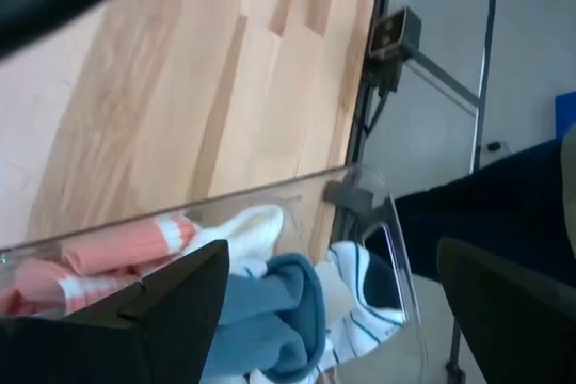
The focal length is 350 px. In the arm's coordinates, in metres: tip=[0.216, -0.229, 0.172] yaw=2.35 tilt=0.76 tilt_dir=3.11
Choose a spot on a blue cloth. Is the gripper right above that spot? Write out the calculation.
Blue cloth: at (273, 307)
Spot straight below the gripper: (182, 250)
Offset right in the picture ≈ 0.024 m
Offset up in the picture ≈ -0.030 m
Picture right, in the arm's axes = (cos(yaw), sin(yaw)) = (cos(2.35), sin(2.35)) = (-0.703, 0.711)
Picture up, in the arm's axes = (-sin(yaw), cos(yaw)) = (-0.711, -0.703)
Move = offset right × picture right + offset up × picture up = 0.024 × (-0.703, 0.711) + (-0.030) × (-0.711, -0.703) = (0.004, 0.038) m
Target = tip + move = (0.216, -0.229) + (0.004, 0.038) = (0.220, -0.191) m
Distance to move = √(0.004² + 0.038²) = 0.038 m
Lined up (within 0.02 m)? 0.038 ≥ 0.02, so no
